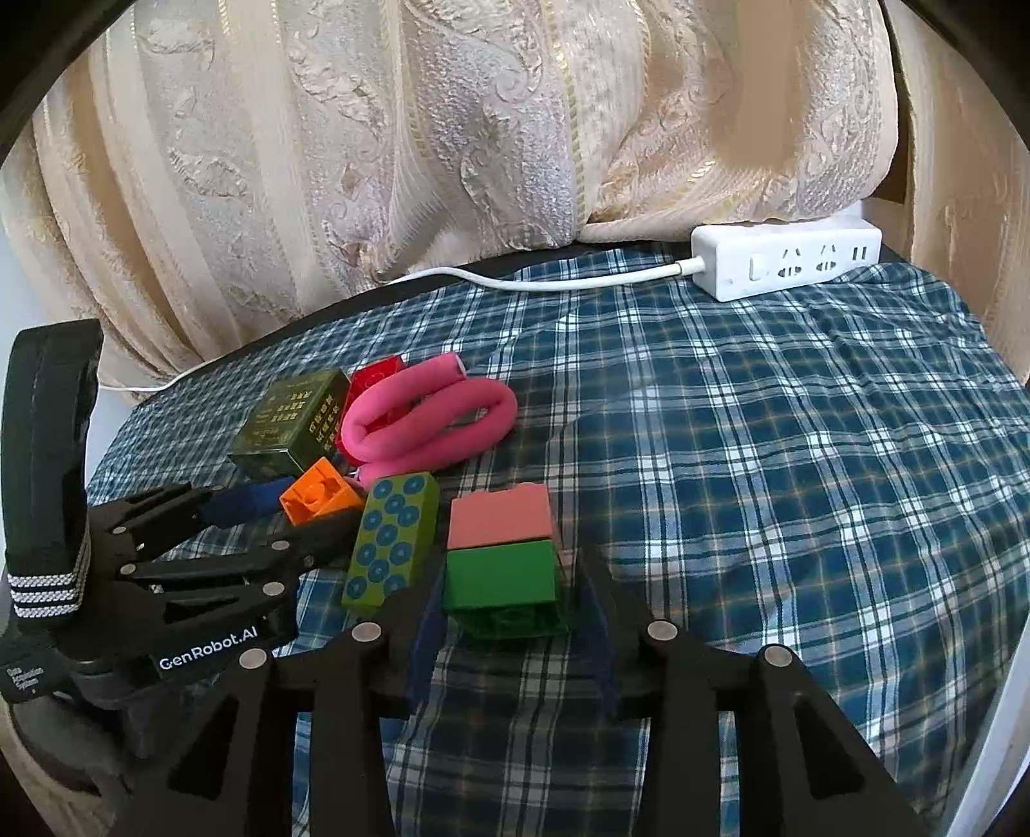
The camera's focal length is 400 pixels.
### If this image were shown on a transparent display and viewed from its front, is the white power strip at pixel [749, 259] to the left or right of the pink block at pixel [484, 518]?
Right.

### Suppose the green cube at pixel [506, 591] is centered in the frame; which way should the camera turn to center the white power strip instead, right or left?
Right.

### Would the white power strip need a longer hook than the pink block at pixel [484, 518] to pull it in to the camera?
Yes.

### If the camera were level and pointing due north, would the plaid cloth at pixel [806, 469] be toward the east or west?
East.

